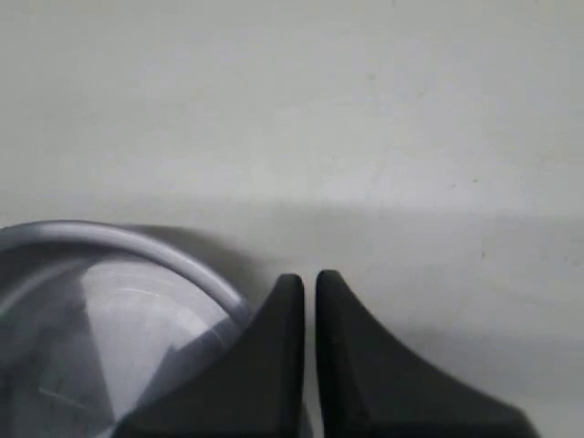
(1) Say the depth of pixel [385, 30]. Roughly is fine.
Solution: about 20 centimeters
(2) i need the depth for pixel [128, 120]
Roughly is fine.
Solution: about 21 centimeters
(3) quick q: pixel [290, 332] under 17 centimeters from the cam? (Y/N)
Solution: Y
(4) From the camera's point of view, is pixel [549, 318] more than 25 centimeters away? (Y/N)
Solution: N
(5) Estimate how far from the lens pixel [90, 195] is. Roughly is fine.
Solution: about 21 centimeters
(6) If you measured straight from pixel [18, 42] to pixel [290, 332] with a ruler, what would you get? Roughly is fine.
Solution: about 20 centimeters
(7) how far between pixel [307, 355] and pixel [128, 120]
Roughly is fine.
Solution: about 13 centimeters
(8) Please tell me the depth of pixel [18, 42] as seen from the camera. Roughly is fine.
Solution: about 21 centimeters
